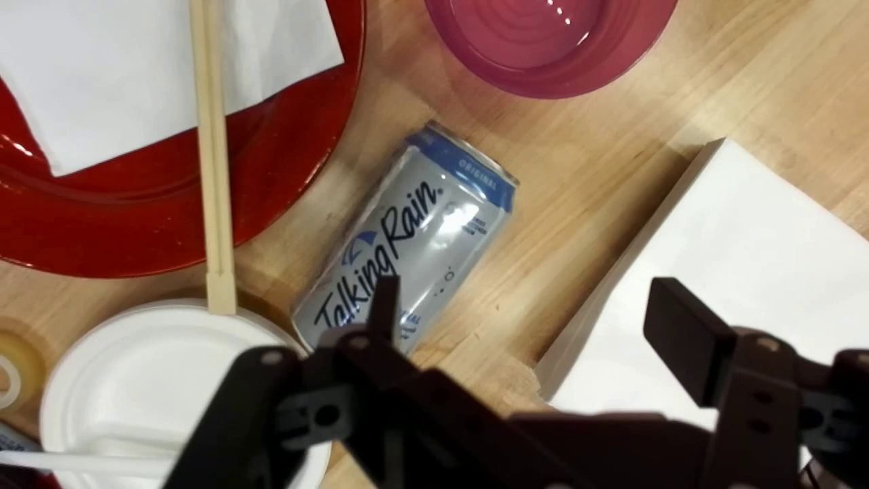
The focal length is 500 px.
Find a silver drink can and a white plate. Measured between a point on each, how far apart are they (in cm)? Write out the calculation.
Silver drink can: pixel (432, 218), depth ~ 21.5 cm
White plate: pixel (137, 377), depth ~ 27.3 cm
Gap across the image ~ 18.3 cm
Depth gap = 27.3 - 21.5 = 5.8 cm
Distance = sqrt(gap across the image**2 + depth gap**2) = sqrt(18.3**2 + 5.8**2) = 19.2 cm
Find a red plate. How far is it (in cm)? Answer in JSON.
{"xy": [104, 221], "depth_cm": 25.2}
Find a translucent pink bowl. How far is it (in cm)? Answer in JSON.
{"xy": [547, 48], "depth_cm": 26.2}
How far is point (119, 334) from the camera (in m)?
0.257
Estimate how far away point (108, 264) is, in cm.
24.8
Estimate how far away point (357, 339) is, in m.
0.117
